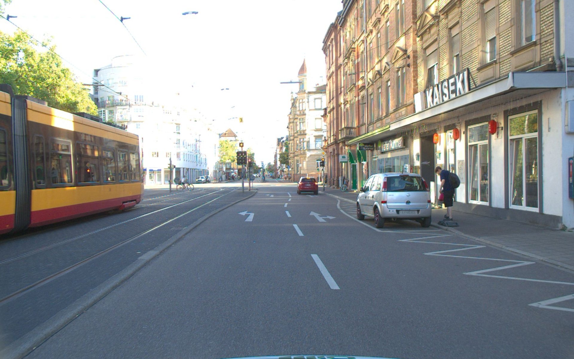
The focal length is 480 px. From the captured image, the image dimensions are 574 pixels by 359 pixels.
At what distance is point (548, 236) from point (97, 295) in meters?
10.3

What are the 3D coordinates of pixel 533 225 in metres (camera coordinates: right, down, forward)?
(6.76, 1.29, 13.50)

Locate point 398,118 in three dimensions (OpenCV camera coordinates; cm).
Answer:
(611, -316, 2773)

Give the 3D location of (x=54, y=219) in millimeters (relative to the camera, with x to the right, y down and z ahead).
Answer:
(-6437, 1120, 13123)

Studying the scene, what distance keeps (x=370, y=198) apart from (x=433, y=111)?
4.91 meters

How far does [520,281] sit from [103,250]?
7575 mm

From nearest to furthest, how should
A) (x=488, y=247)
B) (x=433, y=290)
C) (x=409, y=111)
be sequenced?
1. (x=433, y=290)
2. (x=488, y=247)
3. (x=409, y=111)

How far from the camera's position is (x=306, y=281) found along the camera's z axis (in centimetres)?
698

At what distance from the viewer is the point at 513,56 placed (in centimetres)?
1529

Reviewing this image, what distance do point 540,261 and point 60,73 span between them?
4414 centimetres

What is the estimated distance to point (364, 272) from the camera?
7.73 m

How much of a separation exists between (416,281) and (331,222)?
891cm

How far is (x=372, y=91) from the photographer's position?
35.0 meters

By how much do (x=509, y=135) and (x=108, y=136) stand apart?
13.9 metres

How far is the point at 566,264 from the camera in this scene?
8.57m

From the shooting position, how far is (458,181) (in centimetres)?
1588

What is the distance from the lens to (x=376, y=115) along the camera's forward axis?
33.9 meters

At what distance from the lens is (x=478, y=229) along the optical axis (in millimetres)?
13263

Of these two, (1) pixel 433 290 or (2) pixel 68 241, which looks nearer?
(1) pixel 433 290

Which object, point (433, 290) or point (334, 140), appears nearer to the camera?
point (433, 290)

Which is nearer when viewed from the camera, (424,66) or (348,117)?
(424,66)

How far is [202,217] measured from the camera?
54.2 feet

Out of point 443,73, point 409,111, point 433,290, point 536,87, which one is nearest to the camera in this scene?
point 433,290
